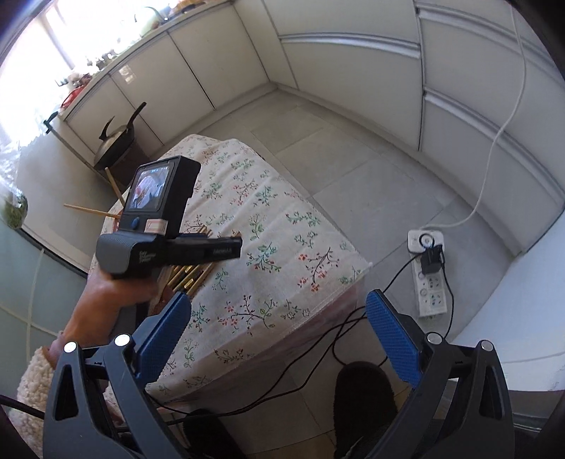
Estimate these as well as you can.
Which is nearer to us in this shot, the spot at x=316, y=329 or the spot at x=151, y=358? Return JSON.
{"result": "spot at x=151, y=358"}
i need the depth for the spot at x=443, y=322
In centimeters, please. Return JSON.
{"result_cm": 35.6}
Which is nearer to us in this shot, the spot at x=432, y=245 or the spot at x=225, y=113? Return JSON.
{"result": "spot at x=432, y=245"}
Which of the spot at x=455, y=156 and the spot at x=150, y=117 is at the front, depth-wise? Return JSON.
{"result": "spot at x=455, y=156"}
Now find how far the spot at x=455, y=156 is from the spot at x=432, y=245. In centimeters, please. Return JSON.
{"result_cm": 23.8}
